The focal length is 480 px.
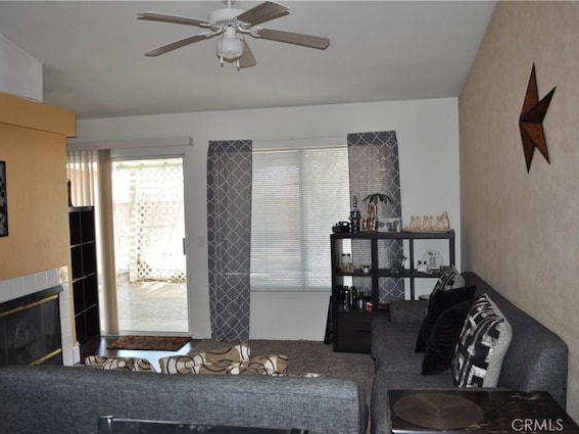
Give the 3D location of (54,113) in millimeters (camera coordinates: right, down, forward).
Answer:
(-1953, -857, 3953)

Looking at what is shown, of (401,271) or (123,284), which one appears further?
(123,284)

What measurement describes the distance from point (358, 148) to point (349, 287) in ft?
4.70

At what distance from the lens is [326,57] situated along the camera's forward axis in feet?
12.9

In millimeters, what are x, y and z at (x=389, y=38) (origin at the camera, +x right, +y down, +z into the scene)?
(754, -1347, 3590)

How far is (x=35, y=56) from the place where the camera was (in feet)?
12.4

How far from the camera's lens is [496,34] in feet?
10.3

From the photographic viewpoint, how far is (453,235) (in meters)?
4.49

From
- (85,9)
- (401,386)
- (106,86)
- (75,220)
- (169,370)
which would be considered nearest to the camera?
(169,370)

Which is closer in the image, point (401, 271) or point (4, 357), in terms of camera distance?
point (4, 357)

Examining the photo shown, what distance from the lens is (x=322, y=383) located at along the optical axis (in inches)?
69.6

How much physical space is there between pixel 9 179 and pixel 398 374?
318cm

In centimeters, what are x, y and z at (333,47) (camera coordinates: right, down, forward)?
(35, -134, 375)

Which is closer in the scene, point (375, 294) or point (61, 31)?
point (61, 31)

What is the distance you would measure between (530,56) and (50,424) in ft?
9.33

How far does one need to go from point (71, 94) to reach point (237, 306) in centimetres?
274

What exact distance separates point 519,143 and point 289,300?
3116 mm

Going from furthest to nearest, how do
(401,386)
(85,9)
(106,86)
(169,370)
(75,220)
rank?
(75,220) → (106,86) → (85,9) → (401,386) → (169,370)

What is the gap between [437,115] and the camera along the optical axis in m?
4.87

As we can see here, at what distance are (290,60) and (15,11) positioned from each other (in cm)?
201

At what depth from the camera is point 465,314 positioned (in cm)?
275

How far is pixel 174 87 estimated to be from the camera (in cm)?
452

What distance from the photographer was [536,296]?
247 cm
